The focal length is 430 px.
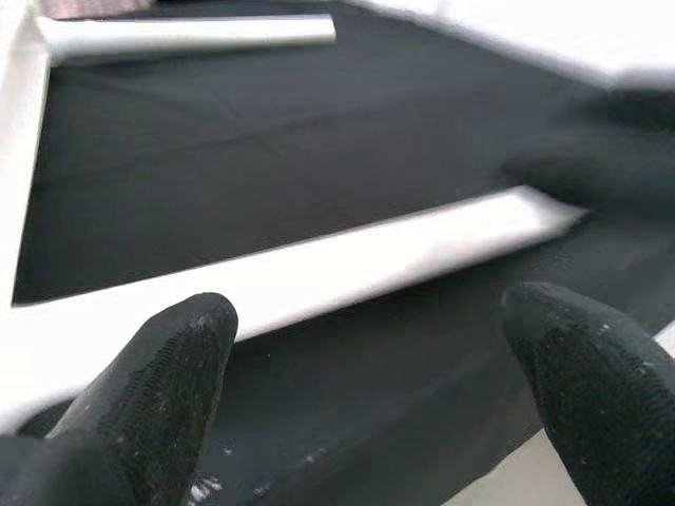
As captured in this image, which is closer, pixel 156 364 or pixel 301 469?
pixel 156 364

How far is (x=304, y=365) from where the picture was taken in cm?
20.7

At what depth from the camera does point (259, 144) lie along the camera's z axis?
394 mm

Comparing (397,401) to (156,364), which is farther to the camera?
(397,401)

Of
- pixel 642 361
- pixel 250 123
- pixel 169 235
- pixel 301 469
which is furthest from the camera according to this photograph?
pixel 250 123

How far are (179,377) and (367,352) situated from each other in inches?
5.75

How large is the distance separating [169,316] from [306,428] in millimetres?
122

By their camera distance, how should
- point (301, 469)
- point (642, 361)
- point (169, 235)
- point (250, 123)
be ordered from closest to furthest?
1. point (642, 361)
2. point (301, 469)
3. point (169, 235)
4. point (250, 123)

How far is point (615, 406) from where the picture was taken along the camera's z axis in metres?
0.07

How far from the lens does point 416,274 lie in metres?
0.23

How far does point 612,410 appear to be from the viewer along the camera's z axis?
6.9 cm

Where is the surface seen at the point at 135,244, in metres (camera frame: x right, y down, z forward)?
(-0.138, -0.008, 0.278)

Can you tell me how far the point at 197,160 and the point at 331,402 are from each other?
255 mm

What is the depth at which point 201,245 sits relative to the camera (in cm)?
27.9

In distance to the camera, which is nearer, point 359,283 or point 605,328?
point 605,328

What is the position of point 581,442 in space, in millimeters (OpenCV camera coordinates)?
(40, 32, 75)

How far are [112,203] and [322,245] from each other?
0.19 metres

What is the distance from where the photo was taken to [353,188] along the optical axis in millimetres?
339

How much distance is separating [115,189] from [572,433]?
0.34m

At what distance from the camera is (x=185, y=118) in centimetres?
43.0

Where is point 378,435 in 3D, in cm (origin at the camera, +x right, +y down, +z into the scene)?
(1.2, 7.8, 19.0)

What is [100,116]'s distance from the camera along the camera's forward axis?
1.399ft
